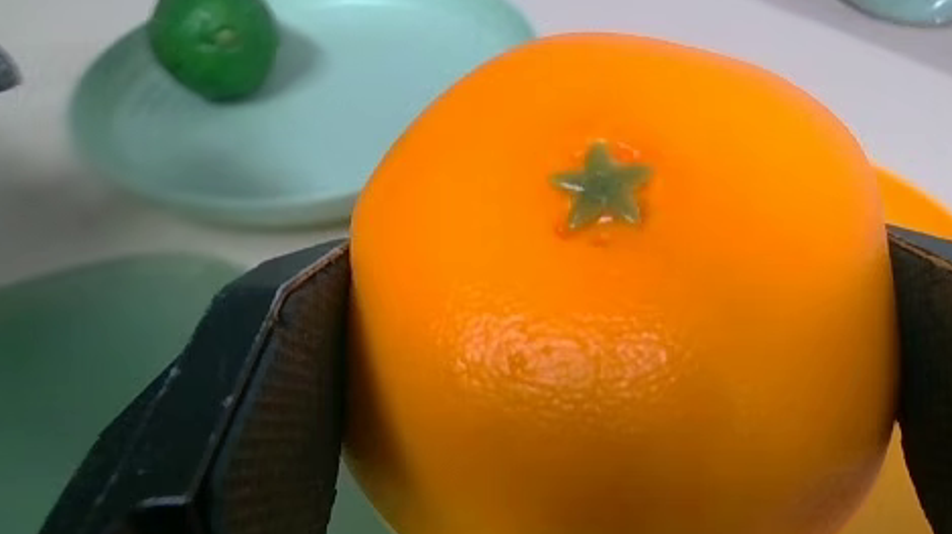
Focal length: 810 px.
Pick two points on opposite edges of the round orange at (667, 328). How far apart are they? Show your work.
True size ~ 5.8 cm
Edge pixels: (352, 323), (894, 333)
Size in pixels = sqrt((894 - 352)**2 + (333 - 323)**2) = 542 px
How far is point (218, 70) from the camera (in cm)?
34.4
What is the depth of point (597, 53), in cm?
9.8
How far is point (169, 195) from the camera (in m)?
0.288
